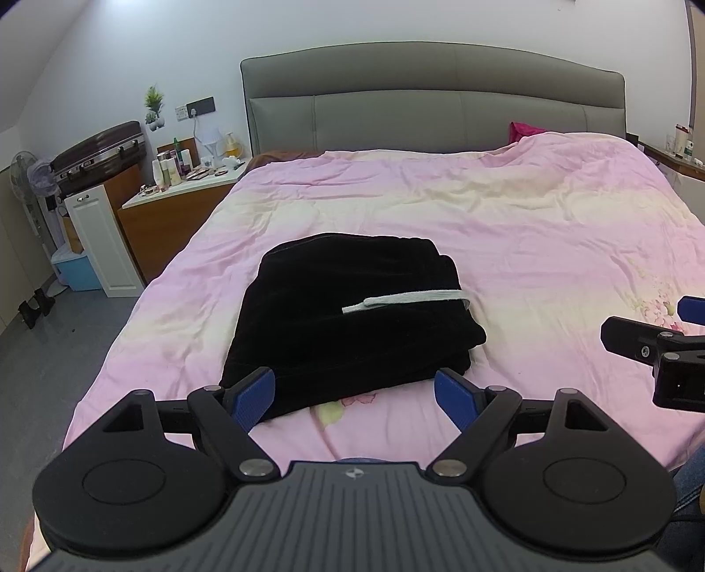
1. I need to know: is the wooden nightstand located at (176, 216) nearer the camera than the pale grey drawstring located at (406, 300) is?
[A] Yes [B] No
B
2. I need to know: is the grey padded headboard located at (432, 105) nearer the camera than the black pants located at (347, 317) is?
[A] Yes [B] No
B
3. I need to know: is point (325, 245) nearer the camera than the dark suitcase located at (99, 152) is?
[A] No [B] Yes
B
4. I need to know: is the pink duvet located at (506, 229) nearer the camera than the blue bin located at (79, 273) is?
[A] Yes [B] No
A
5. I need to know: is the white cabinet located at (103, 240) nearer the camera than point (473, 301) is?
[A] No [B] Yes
A
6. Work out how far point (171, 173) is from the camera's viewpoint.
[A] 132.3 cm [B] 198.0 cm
A
